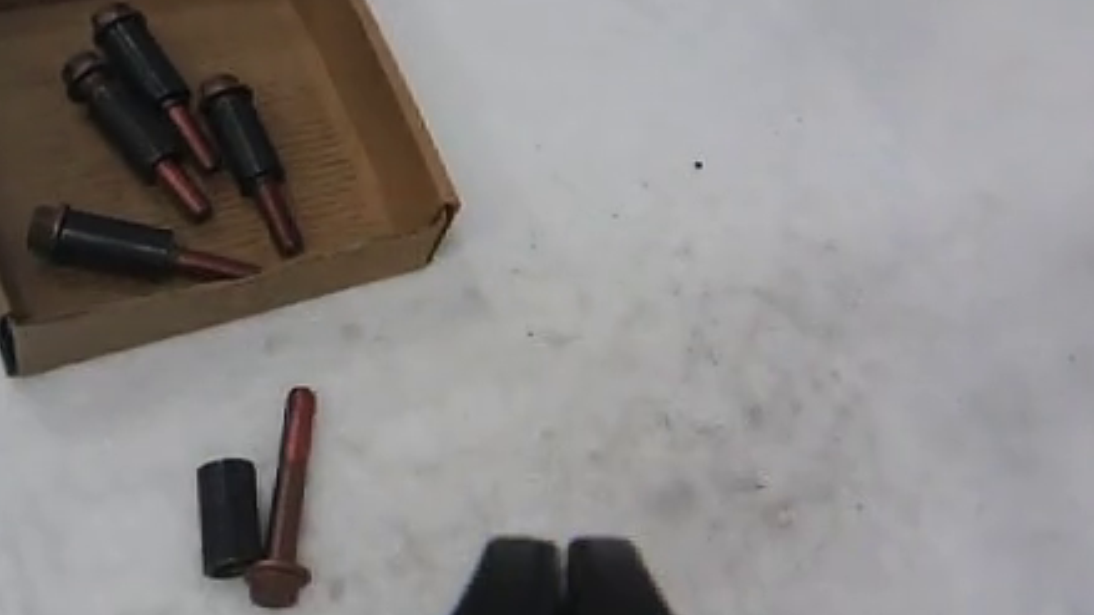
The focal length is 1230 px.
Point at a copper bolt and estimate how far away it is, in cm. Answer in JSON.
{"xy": [275, 578], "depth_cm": 37.4}
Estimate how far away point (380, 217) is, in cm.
46.1
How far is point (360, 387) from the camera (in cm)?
42.9
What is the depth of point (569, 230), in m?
0.487
